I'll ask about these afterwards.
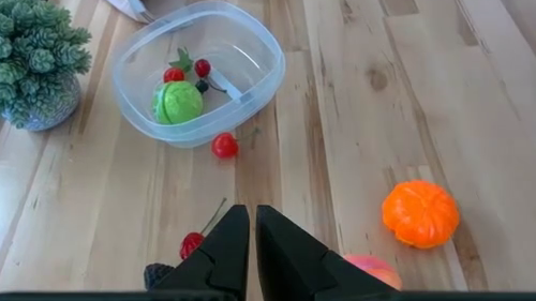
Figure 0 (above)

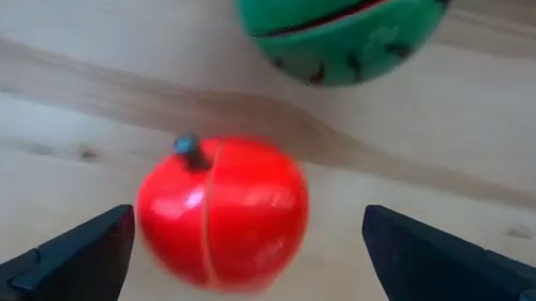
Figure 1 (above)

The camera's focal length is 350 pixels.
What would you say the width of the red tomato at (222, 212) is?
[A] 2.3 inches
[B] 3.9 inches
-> A
